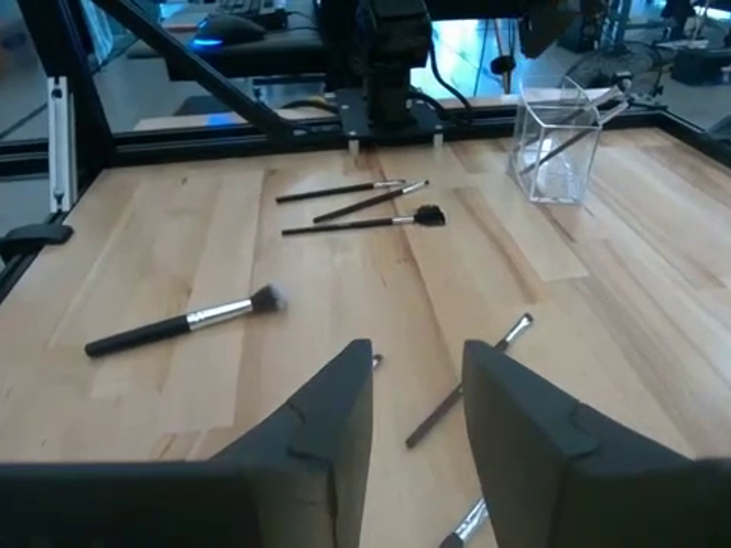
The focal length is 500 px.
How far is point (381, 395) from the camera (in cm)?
30.3
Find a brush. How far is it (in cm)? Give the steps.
Location: (265, 302)
Edges: (90, 356), (281, 294)
Span in pixels = sqrt((281 - 90)**2 + (356 - 294)**2) = 201 px
True span ~ 13.5 cm
Depth = focal length * true span / span in pixels = 500 * 13.5 / 201 = 33.6 cm
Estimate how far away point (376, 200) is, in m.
0.504
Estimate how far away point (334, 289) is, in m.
0.390
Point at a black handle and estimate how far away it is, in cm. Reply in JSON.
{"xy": [163, 329], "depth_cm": 34.5}
